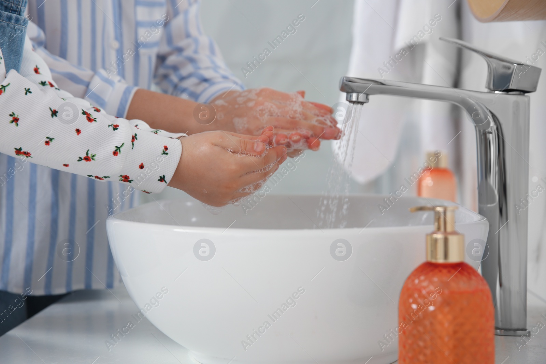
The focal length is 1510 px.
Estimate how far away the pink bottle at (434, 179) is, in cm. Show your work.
Opposite edges: (437, 151), (437, 198)
True size ≈ 7.0 cm
Size in the image = 198 − 151 = 47 px
Distance from the camera = focal length × true size ÷ size in the image = 1510 × 7.0 ÷ 47 = 224.9 cm
